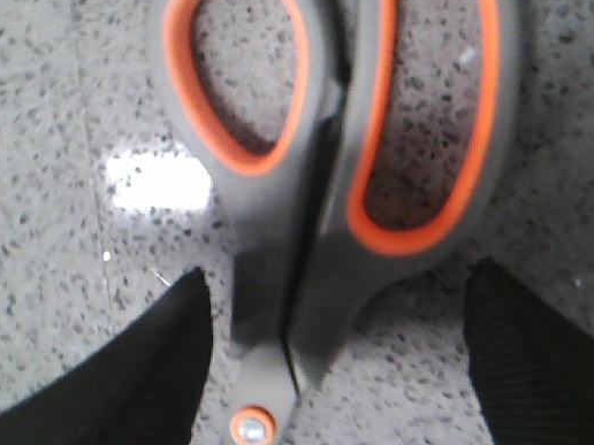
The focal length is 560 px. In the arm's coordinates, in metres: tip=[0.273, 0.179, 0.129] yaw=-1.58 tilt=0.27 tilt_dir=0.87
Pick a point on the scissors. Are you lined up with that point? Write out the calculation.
Scissors: at (327, 156)
Going straight down, the gripper lands at: (350, 298)
Error right in the picture ≈ -0.005 m
Error up in the picture ≈ 0.031 m
Picture right, in the arm's axes = (cos(yaw), sin(yaw)) = (cos(-1.58), sin(-1.58)) = (-0.009, -1.000)
Picture up, in the arm's axes = (-sin(yaw), cos(yaw)) = (1.000, -0.009)
Move = error right · picture right + error up · picture up = -0.005 · (-0.009, -1.000) + 0.031 · (1.000, -0.009) = (0.031, 0.005) m
Goal = tip + move = (0.273, 0.179) + (0.031, 0.005) = (0.304, 0.184) m
Length of the move = √(0.031² + 0.005²) = 0.031 m
Lined up (within 0.02 m)? 0.031 ≥ 0.02, so no
